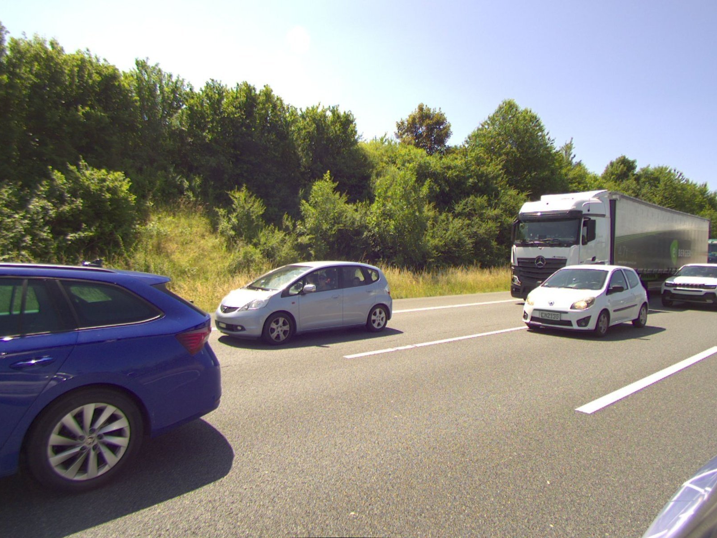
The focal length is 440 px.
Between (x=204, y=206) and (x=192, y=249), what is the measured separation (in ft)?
13.9

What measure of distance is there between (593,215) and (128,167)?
20.9 metres

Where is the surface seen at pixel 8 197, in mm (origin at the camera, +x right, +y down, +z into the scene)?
(-13349, -2641, 16416)

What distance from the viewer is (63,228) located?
1539 cm

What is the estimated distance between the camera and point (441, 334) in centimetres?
925

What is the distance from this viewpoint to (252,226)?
2065cm

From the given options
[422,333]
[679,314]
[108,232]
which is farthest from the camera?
[108,232]

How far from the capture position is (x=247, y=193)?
2455cm

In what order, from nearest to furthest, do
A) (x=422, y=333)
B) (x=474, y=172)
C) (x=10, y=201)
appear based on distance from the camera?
(x=422, y=333), (x=10, y=201), (x=474, y=172)

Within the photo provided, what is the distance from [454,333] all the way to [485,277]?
48.6 feet

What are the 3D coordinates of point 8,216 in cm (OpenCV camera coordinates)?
(-1330, -192, 1634)

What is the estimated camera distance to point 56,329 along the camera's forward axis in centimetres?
276

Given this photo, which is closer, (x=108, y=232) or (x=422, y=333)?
(x=422, y=333)

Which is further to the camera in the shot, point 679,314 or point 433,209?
point 433,209

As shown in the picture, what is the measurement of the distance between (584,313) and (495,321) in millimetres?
2552

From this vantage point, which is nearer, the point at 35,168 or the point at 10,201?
the point at 10,201

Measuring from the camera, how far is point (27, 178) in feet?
59.6

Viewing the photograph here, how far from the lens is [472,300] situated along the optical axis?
16.9 meters

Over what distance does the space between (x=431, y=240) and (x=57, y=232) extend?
17880 millimetres

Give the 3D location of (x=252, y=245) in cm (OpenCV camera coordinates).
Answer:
(-449, -94, 1850)

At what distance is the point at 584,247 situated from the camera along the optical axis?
584 inches

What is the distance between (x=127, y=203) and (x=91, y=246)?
82.2 inches

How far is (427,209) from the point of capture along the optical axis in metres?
28.4
